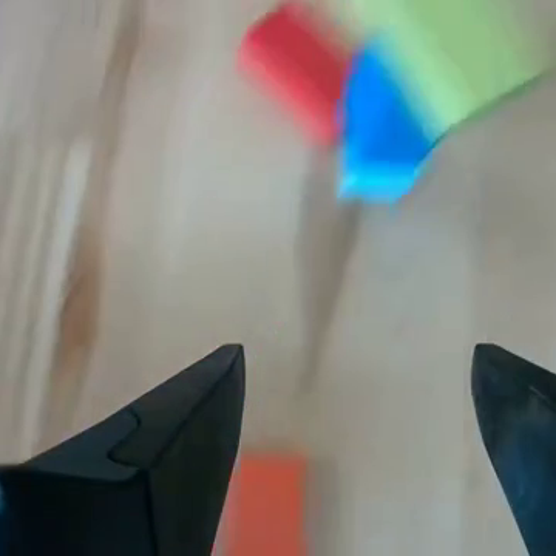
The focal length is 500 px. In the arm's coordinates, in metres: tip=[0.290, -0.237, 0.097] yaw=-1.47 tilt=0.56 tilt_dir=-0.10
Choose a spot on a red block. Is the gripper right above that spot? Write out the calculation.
Red block: at (292, 54)
Spot straight below the gripper: (312, 376)
Error right in the image ≈ -0.011 m
Error up in the image ≈ 0.139 m
Image right, in the arm's axes = (cos(yaw), sin(yaw)) = (cos(-1.47), sin(-1.47)) = (0.101, -0.995)
Image up, in the arm's axes = (-sin(yaw), cos(yaw)) = (0.995, 0.101)
Move = error right × image right + error up × image up = -0.011 × (0.101, -0.995) + 0.139 × (0.995, 0.101) = (0.137, 0.025) m
New position = tip + move = (0.290, -0.237) + (0.137, 0.025) = (0.427, -0.212) m
Length of the move = √(0.137² + 0.025²) = 0.139 m
Lined up (within 0.02 m)? 0.139 ≥ 0.02, so no
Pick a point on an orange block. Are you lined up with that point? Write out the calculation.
Orange block: at (264, 502)
Spot straight below the gripper: (312, 376)
Error right in the image ≈ -0.020 m
Error up in the image ≈ -0.048 m
Image right, in the arm's axes = (cos(yaw), sin(yaw)) = (cos(-1.47), sin(-1.47)) = (0.101, -0.995)
Image up, in the arm's axes = (-sin(yaw), cos(yaw)) = (0.995, 0.101)
Move = error right × image right + error up × image up = -0.020 × (0.101, -0.995) + (-0.048) × (0.995, 0.101) = (-0.050, 0.015) m
New position = tip + move = (0.290, -0.237) + (-0.050, 0.015) = (0.240, -0.222) m
Length of the move = √((-0.050)² + 0.015²) = 0.052 m
Lined up (within 0.02 m)? 0.052 ≥ 0.02, so no
